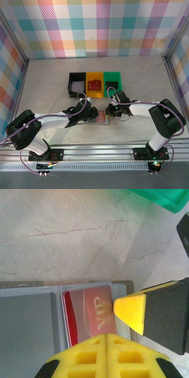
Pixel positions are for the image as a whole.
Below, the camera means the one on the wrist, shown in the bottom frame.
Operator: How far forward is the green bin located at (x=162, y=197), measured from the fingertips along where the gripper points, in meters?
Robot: 0.136 m from the fingertips.
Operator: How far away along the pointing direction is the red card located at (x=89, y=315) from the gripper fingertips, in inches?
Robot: About 1.6 in, forward only.
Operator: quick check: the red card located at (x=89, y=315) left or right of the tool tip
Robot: The red card located at (x=89, y=315)? left.
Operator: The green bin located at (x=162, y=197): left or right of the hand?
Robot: The green bin located at (x=162, y=197)? right.
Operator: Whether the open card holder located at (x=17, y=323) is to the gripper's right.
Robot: no
